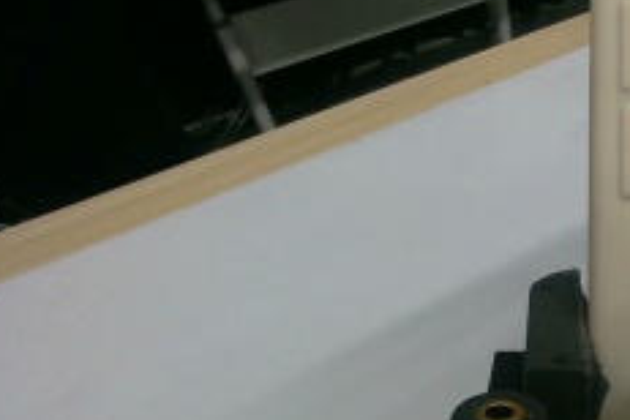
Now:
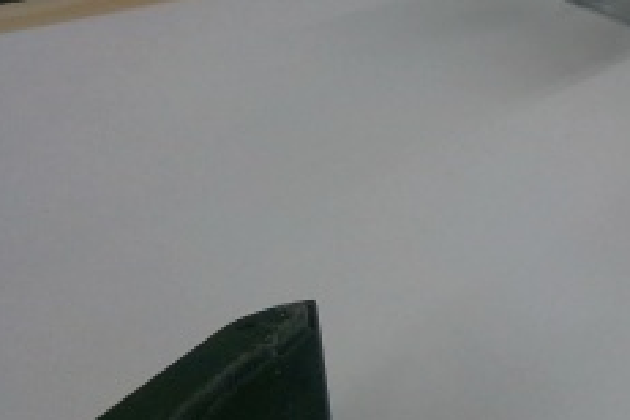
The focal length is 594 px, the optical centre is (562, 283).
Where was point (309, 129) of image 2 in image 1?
[344, 355]
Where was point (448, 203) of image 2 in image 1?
out of view
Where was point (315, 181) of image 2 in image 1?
out of view
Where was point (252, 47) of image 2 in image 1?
[323, 233]
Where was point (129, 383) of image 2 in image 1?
out of view
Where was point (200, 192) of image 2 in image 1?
out of view
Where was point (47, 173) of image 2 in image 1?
out of view
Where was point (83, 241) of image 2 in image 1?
out of view
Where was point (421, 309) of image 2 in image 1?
out of view
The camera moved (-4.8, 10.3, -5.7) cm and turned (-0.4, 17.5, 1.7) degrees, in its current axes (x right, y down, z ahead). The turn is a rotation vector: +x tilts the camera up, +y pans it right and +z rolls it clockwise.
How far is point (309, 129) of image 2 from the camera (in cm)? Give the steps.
Same point in image 1: (344, 355)
Lens distortion: small
Corrected for the turn = (344, 355) rotated by (0.4, -17.5, -1.7) degrees = (107, 374)
Parallax in y = 374 - 129 = 245 px
Pixels from centre = 374 - 283 = 91 px
Depth = (focal length * move down - pixels from centre * move ahead) / parallax = (594 * 10.3 - 91 * (-5.7)) / 245 = (6118.2 - (-518.7)) / 245 = 6636.9 / 245 = 27.1 cm
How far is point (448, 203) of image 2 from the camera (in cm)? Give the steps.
Same point in image 1: out of view, so can't triangulate
Depth: about 24.5 cm
